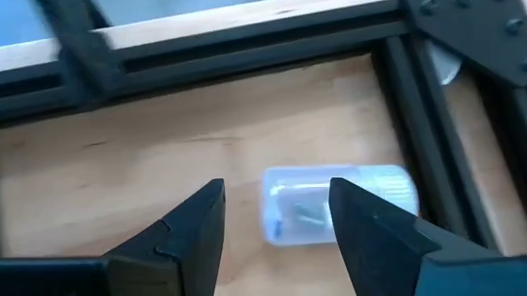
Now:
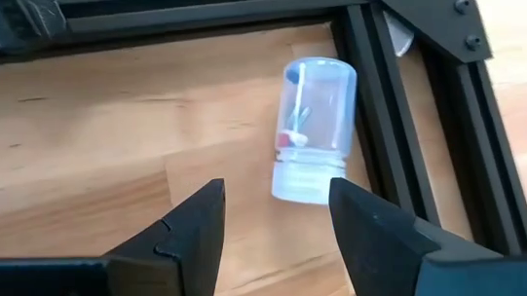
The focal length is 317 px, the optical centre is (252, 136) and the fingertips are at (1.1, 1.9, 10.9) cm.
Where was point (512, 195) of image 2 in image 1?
out of view
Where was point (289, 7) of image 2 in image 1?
[327, 44]
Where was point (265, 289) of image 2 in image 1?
out of view
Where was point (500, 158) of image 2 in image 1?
out of view
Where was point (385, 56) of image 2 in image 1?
[429, 85]
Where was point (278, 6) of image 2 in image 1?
[316, 45]
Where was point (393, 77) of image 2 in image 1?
[437, 104]
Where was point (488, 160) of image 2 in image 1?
out of view
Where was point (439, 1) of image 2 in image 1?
[487, 24]
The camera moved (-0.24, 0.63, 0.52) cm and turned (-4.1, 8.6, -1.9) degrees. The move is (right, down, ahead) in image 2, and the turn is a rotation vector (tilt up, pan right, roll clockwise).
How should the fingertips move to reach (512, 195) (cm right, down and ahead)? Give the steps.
Same point in image 1: out of view, so can't triangulate
Depth ~ 16.5 cm
Right of the camera ~ 13.7 cm
Down from the camera ~ 3.1 cm
Offset = (right, down, depth) - fingertips = (13.7, 3.1, 16.5) - (1.1, 1.9, 10.9) = (12.6, 1.2, 5.6) cm
Would the fingertips close on that exact spot? no
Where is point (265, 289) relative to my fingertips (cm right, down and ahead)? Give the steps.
Same point in image 1: out of view, so can't triangulate
Depth ~ 15.3 cm
Right of the camera = (x - centre x) * depth / focal length = (265 - 252) * 15.3 / 317 = 0.6 cm
Down from the camera = (y - centre y) * depth / focal length = (289 - 136) * 15.3 / 317 = 7.4 cm
Offset = (right, down, depth) - fingertips = (0.6, 7.4, 15.3) - (1.1, 1.9, 10.9) = (-0.5, 5.5, 4.4) cm
Would the fingertips close on that exact spot? no
